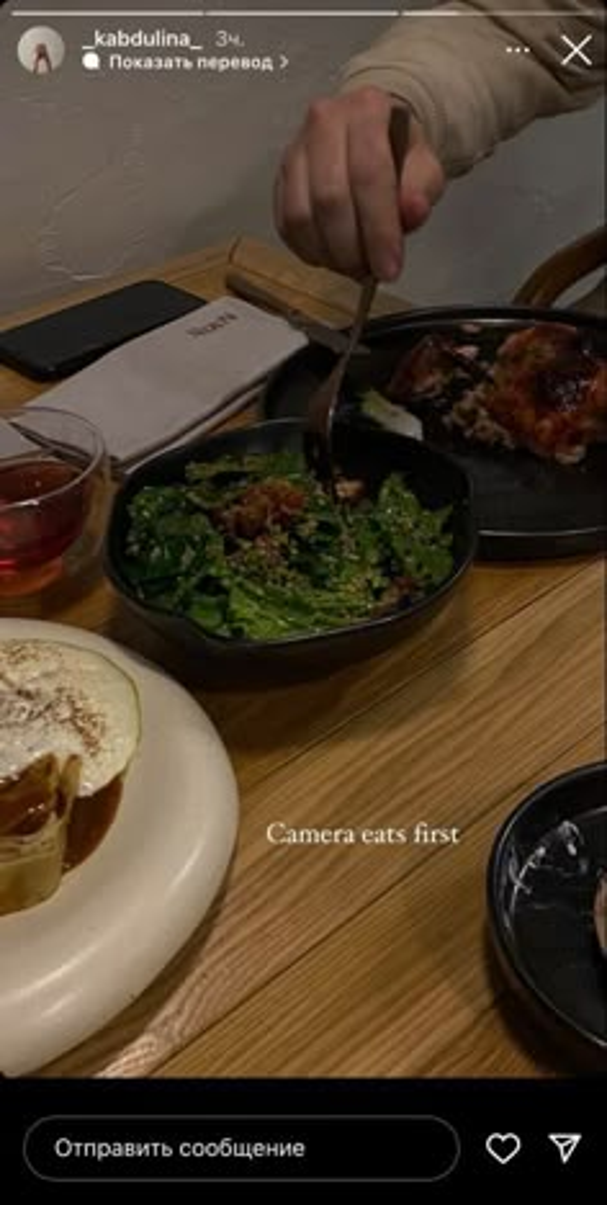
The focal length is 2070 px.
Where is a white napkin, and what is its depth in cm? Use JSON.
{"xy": [178, 377], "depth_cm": 106.7}
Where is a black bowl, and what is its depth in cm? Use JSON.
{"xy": [322, 644], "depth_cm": 99.4}
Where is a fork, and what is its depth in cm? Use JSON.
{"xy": [361, 317], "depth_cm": 109.2}
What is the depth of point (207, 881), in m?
0.916
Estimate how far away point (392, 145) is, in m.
1.005
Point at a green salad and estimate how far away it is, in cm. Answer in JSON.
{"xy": [281, 547], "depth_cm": 106.1}
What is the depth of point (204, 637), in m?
0.994
